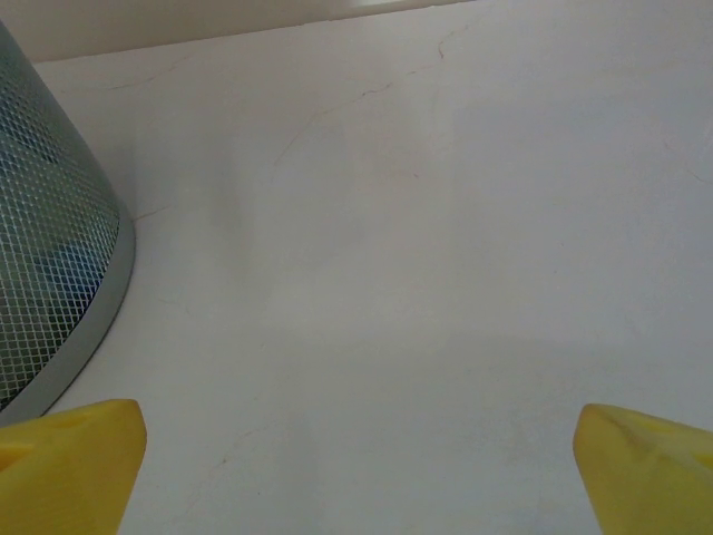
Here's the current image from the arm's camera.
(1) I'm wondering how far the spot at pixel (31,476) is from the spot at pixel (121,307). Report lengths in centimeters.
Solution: 15.8
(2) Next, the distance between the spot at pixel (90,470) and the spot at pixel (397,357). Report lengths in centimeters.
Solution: 11.2
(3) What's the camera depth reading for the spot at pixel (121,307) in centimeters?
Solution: 20.8
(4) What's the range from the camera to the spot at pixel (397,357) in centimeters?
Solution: 16.9
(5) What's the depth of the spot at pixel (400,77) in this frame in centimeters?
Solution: 29.6
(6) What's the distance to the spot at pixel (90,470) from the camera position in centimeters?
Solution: 7.7
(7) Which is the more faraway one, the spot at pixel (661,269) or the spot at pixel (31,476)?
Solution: spot at pixel (661,269)
